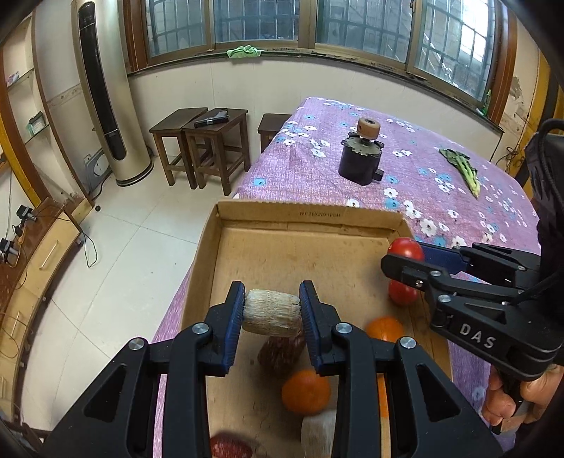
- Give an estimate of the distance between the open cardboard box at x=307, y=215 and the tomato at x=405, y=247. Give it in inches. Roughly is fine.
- 4 in
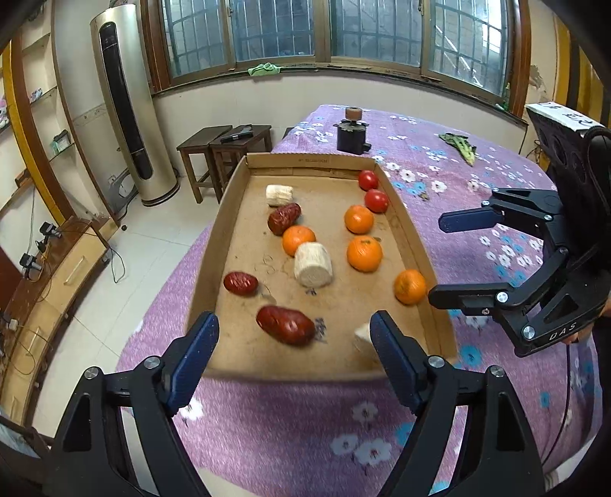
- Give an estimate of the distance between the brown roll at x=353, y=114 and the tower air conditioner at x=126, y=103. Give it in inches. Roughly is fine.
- 63 in
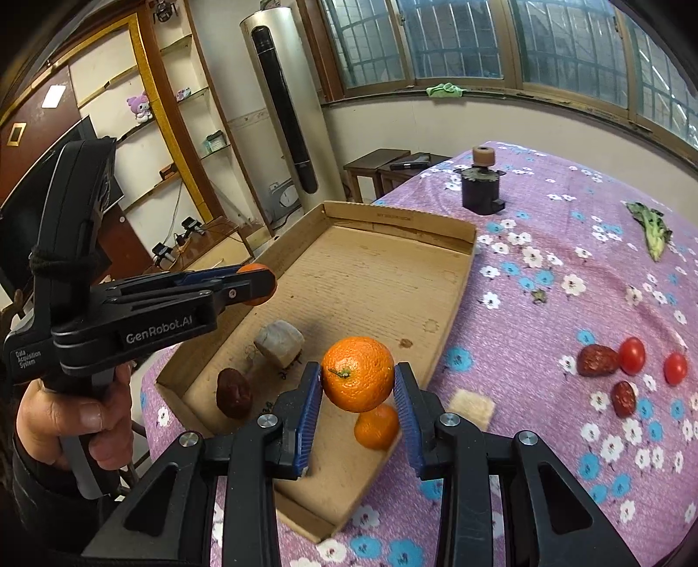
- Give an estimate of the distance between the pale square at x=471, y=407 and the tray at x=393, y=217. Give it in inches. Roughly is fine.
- 9 in
